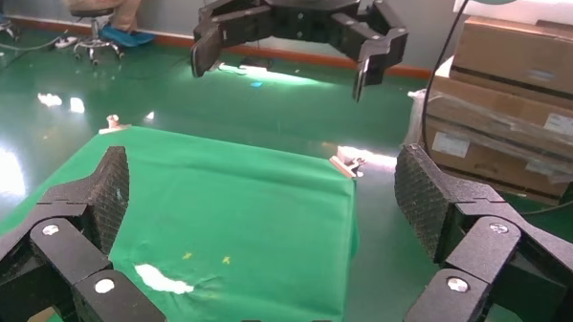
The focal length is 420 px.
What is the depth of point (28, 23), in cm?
340.4
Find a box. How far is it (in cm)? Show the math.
Pixel: (561, 68)
Opposite edges: (545, 101), (549, 27)
Size in the image = sqrt((549 - 545)^2 + (101 - 27)^2) = 74 px
Actual size: about 28.1 cm
Distance = focal length * actual size / size in the image = 420 * 28.1 / 74 = 159.5 cm
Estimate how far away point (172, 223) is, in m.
0.72
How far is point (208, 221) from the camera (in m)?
0.73
